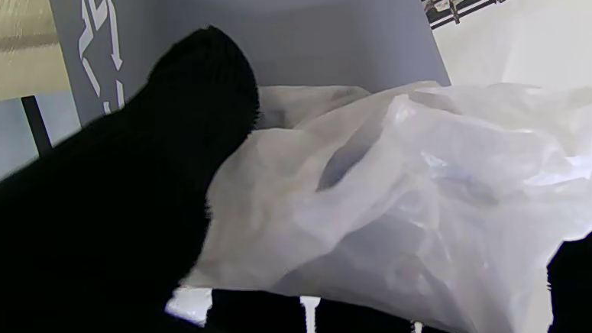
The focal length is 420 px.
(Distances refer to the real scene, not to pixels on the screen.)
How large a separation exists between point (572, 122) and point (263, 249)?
0.07m

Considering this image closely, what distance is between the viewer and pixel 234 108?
8.5 cm

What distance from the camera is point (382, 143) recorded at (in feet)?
0.27

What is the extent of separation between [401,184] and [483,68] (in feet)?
1.33

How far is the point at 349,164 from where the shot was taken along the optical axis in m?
0.09

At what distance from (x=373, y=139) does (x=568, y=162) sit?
4.4 cm

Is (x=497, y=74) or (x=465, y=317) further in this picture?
(x=497, y=74)

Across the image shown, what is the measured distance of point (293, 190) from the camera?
8.2 cm

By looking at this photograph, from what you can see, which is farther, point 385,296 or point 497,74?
point 497,74

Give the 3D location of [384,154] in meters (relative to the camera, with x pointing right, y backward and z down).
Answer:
(0.018, -0.082, -0.002)

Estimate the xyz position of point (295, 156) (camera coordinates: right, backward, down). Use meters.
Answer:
(0.000, -0.086, -0.002)

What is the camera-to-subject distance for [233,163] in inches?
3.44

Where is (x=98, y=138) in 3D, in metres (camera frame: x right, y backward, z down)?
(-0.030, -0.066, -0.004)

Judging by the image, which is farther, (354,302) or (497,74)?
(497,74)

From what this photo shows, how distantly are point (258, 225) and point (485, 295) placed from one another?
4.8 cm

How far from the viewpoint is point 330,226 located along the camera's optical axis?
0.08m

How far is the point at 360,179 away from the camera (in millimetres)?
82

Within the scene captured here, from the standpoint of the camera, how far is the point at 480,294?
0.275 feet

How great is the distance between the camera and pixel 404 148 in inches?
3.26

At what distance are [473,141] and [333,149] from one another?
29 mm

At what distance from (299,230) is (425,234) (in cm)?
2.6
